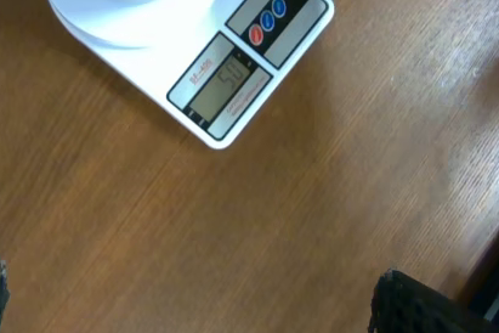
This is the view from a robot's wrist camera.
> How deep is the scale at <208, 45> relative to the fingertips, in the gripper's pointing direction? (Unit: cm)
~24.0 centimetres.
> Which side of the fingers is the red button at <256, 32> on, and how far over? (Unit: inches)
Right 1.9 inches.
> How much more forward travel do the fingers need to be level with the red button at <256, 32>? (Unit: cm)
~24.8 centimetres.
